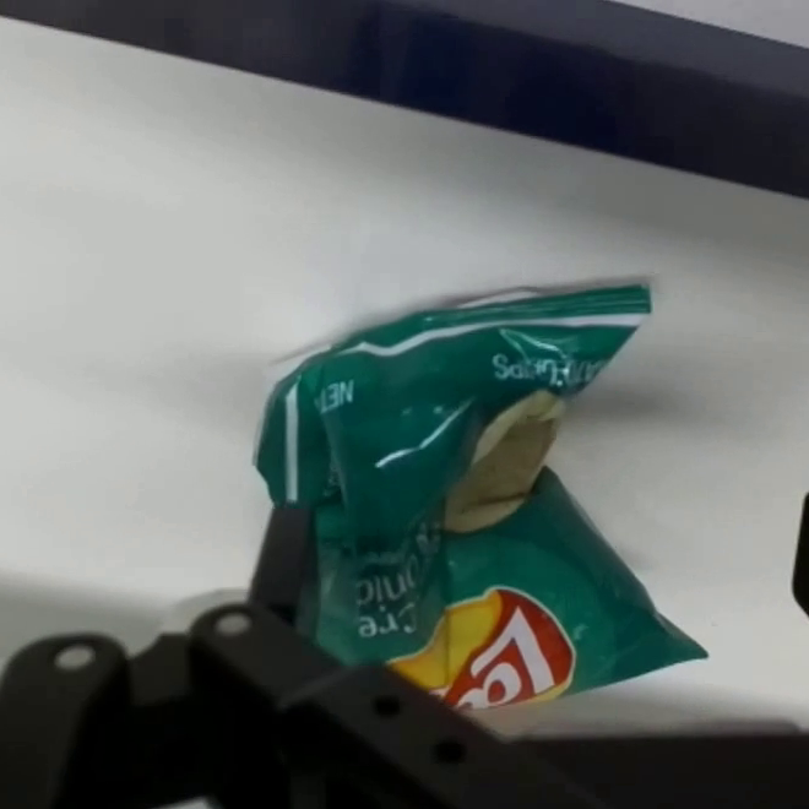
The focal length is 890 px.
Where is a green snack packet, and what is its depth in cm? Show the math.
Position in the image: (481, 591)
Edges: (442, 308), (502, 703)
Span in the image = √((502 - 442)² + (703 - 308)²) = 400 px
Physical span ≈ 9.6 cm
Distance from the camera = focal length × physical span / span in the image = 890 × 9.6 / 400 = 21.4 cm
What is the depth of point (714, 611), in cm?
31.7
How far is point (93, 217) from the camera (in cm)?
21.3
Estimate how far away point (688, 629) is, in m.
0.327
